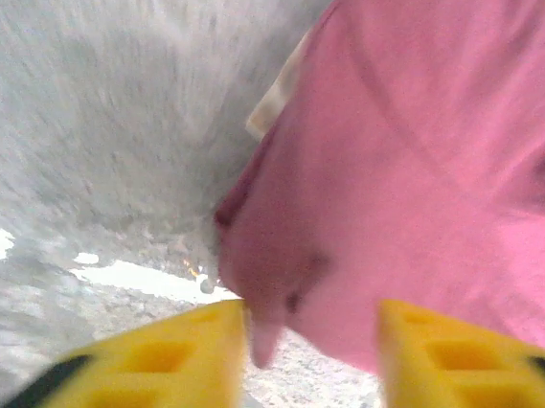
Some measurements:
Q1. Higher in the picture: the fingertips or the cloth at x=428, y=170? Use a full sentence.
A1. The cloth at x=428, y=170 is higher in the picture.

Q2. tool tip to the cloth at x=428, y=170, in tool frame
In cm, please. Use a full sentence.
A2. To land the fingertips on the cloth at x=428, y=170, translate the gripper 5 centimetres right, 1 centimetre up and 7 centimetres forward.

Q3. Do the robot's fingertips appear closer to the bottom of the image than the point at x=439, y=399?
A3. No.

